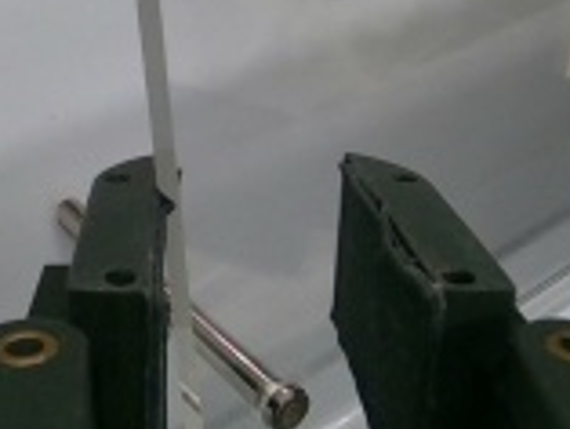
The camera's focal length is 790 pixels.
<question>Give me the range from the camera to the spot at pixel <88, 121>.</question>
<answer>About 17.5 centimetres from the camera.</answer>
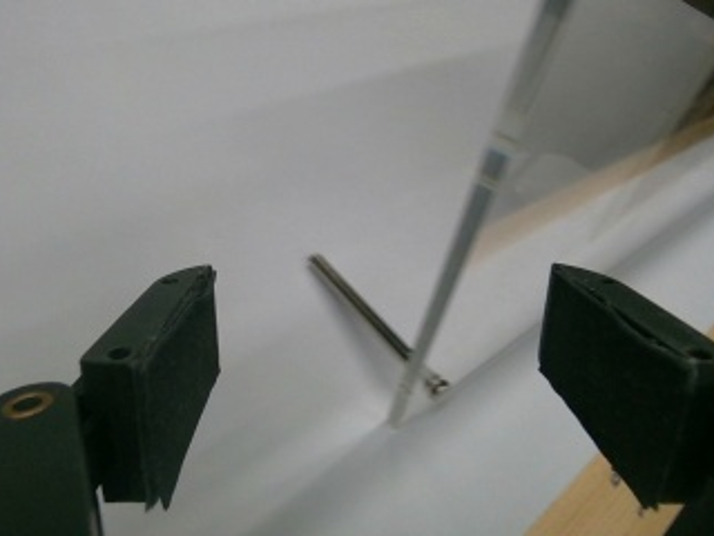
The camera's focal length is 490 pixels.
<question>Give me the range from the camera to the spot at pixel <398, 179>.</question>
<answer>About 22.9 centimetres from the camera.</answer>
